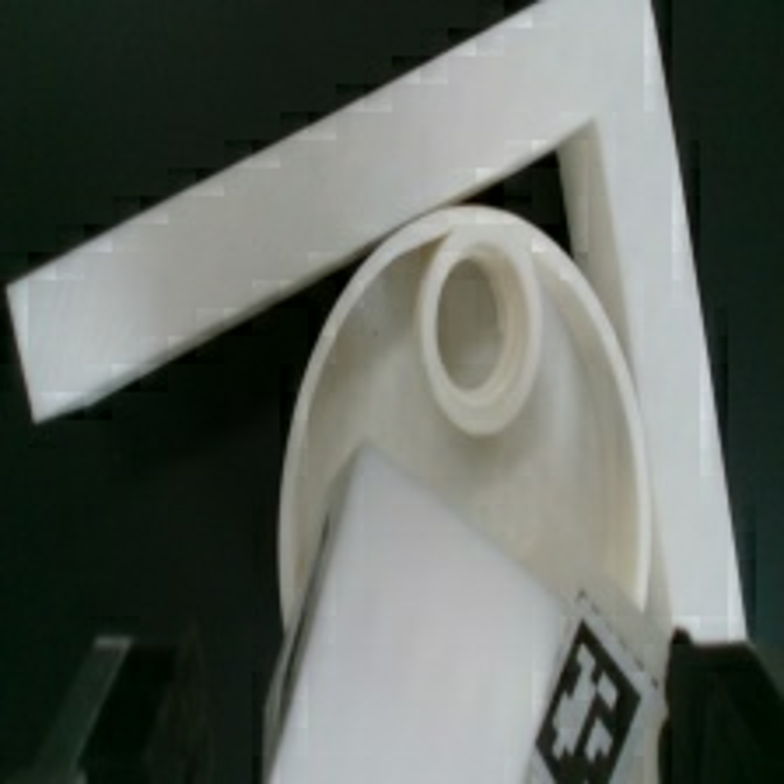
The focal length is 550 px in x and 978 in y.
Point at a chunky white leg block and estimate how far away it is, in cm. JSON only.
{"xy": [428, 656], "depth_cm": 8.2}
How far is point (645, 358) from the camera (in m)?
0.15
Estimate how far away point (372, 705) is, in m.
0.08
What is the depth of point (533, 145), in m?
0.15
